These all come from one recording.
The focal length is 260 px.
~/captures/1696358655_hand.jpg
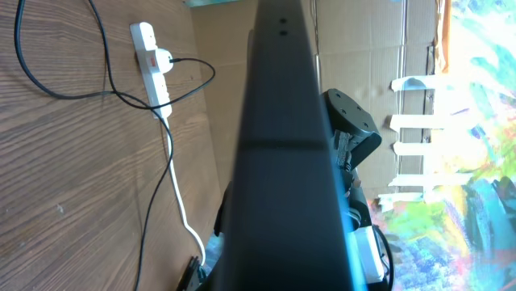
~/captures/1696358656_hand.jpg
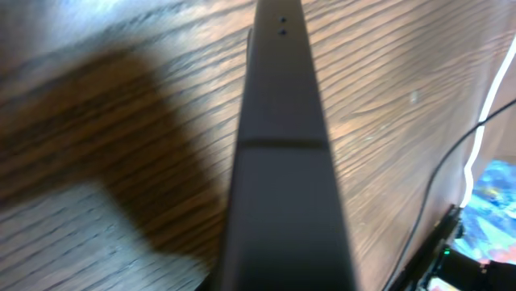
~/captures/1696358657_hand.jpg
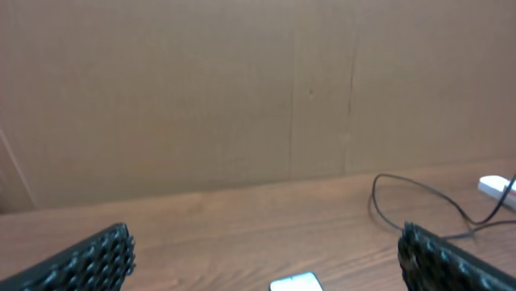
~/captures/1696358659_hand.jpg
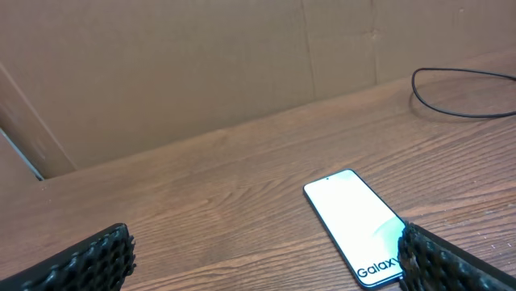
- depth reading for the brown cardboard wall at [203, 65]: 576 millimeters.
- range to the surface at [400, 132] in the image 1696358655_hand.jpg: 1010 millimeters.
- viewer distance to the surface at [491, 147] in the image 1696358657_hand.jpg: 742 millimeters.
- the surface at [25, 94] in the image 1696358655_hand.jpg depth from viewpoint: 307 millimeters.
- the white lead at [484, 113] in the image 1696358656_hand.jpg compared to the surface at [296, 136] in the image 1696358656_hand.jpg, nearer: The surface at [296, 136] in the image 1696358656_hand.jpg.
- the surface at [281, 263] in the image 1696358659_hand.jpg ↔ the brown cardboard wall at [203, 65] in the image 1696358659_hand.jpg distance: 449 millimeters.
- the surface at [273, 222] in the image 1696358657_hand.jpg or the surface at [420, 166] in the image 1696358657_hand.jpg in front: The surface at [273, 222] in the image 1696358657_hand.jpg.
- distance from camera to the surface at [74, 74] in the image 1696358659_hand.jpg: 571 millimeters.
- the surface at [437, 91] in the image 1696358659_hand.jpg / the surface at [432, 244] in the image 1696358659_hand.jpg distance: 545 millimeters.
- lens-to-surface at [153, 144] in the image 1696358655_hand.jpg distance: 595 millimeters.
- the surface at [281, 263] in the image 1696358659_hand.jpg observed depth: 277 millimeters.
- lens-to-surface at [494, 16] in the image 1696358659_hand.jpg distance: 571 millimeters.
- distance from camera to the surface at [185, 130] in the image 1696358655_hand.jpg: 790 millimeters.
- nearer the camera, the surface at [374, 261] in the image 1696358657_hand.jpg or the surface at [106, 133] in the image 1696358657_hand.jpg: The surface at [374, 261] in the image 1696358657_hand.jpg.
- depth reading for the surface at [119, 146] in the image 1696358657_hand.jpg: 611 millimeters.
